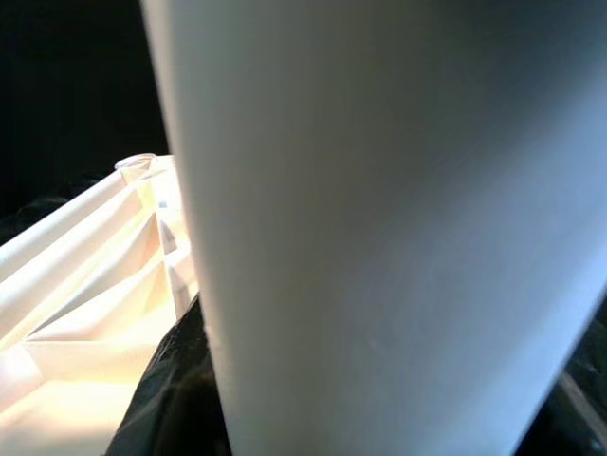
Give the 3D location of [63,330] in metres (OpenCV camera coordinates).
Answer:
(-0.144, 0.064, 0.228)

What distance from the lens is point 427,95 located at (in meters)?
0.05

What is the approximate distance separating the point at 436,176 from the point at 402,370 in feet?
0.10

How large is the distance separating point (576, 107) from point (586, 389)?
45mm

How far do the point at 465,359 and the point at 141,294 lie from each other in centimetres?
23.7

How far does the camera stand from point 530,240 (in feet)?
0.18

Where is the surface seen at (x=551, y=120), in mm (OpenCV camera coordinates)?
(32, -13, 49)

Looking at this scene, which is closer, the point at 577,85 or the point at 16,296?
the point at 577,85

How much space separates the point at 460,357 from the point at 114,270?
28.3cm

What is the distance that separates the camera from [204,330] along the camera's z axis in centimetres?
7.0

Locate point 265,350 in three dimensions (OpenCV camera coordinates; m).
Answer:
(-0.006, 0.020, 0.061)

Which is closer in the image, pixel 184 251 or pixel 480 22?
pixel 480 22

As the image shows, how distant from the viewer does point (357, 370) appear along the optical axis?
0.198 feet

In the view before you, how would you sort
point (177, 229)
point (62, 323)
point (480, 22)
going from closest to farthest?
point (480, 22)
point (62, 323)
point (177, 229)

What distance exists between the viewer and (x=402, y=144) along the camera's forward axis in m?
0.05

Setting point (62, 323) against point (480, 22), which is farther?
point (62, 323)

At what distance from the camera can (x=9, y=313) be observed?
0.25m

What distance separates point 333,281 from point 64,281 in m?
0.29

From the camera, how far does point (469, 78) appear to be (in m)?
0.05

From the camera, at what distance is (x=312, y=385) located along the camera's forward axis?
2.43 inches

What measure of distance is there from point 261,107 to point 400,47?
18 mm

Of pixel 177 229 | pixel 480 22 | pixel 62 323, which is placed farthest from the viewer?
pixel 177 229

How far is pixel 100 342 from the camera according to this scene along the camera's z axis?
0.21m
